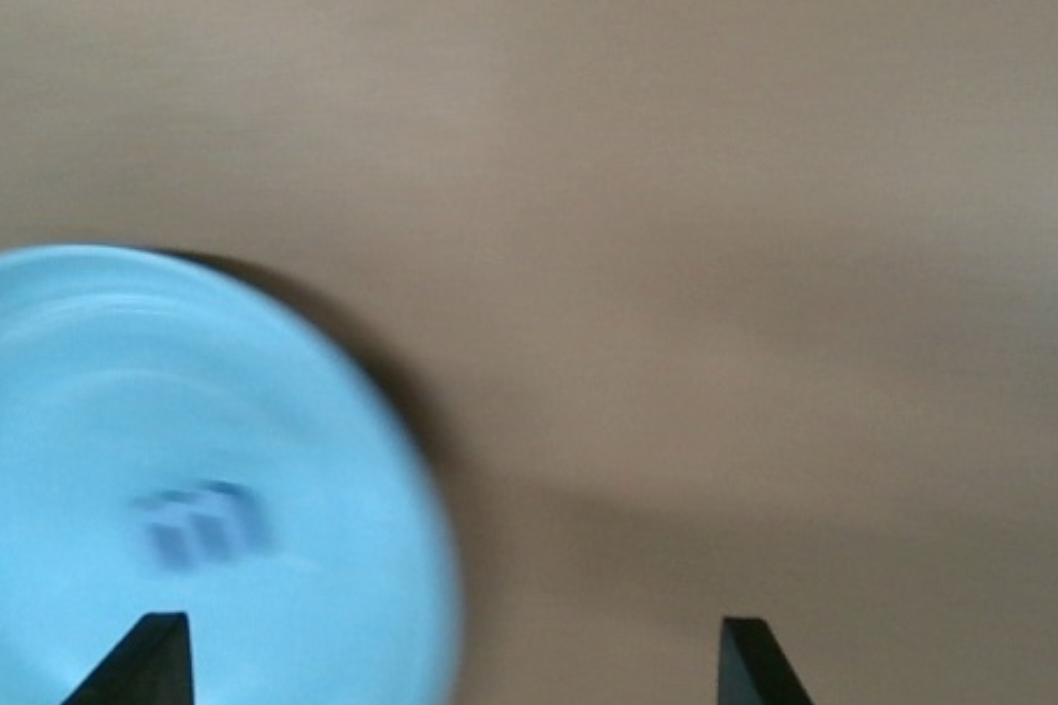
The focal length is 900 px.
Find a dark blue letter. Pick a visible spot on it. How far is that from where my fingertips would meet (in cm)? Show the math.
Where the fingertips would meet: pixel (454, 667), depth ~ 16.4 cm
Dark blue letter: pixel (206, 523), depth ~ 27.1 cm
Ahead = object depth - fingertip depth = 27.1 - 16.4 = 10.7 cm
Right of the fingertips ~ -8.2 cm
Down from the fingertips ~ -0.3 cm
Straight-line distance = sqrt(ahead**2 + right**2 + down**2) = sqrt(10.7**2 + (-8.2)**2 + (-0.3)**2) = 13.5 cm
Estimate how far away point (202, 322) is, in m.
0.260
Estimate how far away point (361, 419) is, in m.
0.251
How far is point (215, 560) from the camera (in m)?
0.275
